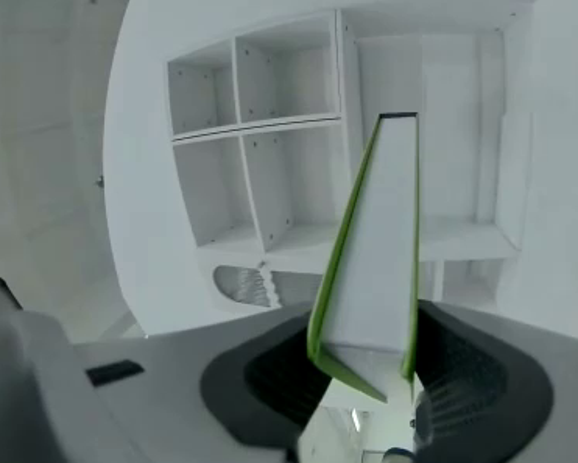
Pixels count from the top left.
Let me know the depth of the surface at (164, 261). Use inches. I'd say 61.8 inches.
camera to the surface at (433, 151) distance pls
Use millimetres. Close to 665 millimetres.
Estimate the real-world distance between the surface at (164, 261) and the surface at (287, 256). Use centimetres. About 110.9 centimetres apart.
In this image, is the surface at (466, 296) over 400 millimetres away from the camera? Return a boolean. True
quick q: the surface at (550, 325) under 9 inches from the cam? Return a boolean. False
